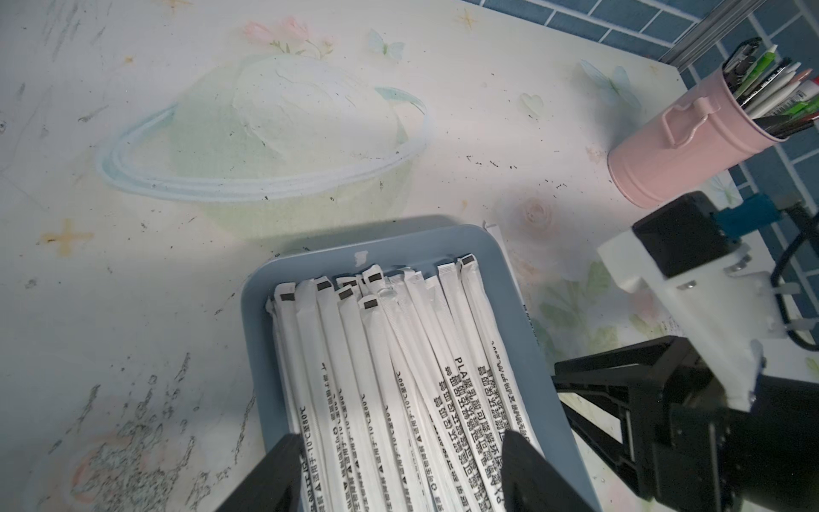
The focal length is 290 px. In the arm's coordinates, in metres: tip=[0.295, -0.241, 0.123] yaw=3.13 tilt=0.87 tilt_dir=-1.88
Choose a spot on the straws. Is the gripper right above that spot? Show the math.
Straws: at (376, 354)
Going straight down, the gripper lands at: (349, 412)
Offset right in the image ~ 0.017 m
Offset up in the image ~ 0.033 m
Image right, in the arm's axes = (cos(yaw), sin(yaw)) = (cos(3.13), sin(3.13)) = (-1.000, 0.012)
Image up, in the arm's axes = (-sin(yaw), cos(yaw)) = (-0.012, -1.000)
Move = offset right * image right + offset up * image up = 0.017 * (-1.000, 0.012) + 0.033 * (-0.012, -1.000) = (-0.017, -0.033) m
Goal = tip + move = (0.295, -0.241) + (-0.017, -0.033) = (0.278, -0.274) m
Distance to move = sqrt((-0.017)**2 + (-0.033)**2) = 0.037 m
Lined up (within 0.02 m)? 0.037 >= 0.02, so no
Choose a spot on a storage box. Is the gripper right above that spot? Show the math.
Storage box: at (255, 346)
Going straight down, the gripper lands at: (349, 412)
Offset right in the image ~ -0.060 m
Offset up in the image ~ 0.036 m
Image right, in the arm's axes = (cos(yaw), sin(yaw)) = (cos(3.13), sin(3.13)) = (-1.000, 0.012)
Image up, in the arm's axes = (-sin(yaw), cos(yaw)) = (-0.012, -1.000)
Move = offset right * image right + offset up * image up = -0.060 * (-1.000, 0.012) + 0.036 * (-0.012, -1.000) = (0.060, -0.037) m
Goal = tip + move = (0.295, -0.241) + (0.060, -0.037) = (0.355, -0.278) m
Distance to move = sqrt(0.060**2 + (-0.037)**2) = 0.070 m
Lined up (within 0.02 m)? 0.070 >= 0.02, so no
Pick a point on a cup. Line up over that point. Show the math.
Cup: at (664, 150)
Going straight down, the gripper lands at: (349, 412)
Offset right in the image ~ 0.321 m
Offset up in the image ~ 0.238 m
Image right, in the arm's axes = (cos(yaw), sin(yaw)) = (cos(3.13), sin(3.13)) = (-1.000, 0.012)
Image up, in the arm's axes = (-sin(yaw), cos(yaw)) = (-0.012, -1.000)
Move = offset right * image right + offset up * image up = 0.321 * (-1.000, 0.012) + 0.238 * (-0.012, -1.000) = (-0.324, -0.234) m
Goal = tip + move = (0.295, -0.241) + (-0.324, -0.234) = (-0.029, -0.475) m
Distance to move = sqrt((-0.324)**2 + (-0.234)**2) = 0.400 m
Lined up already (within 0.02 m)? 0.400 >= 0.02, so no
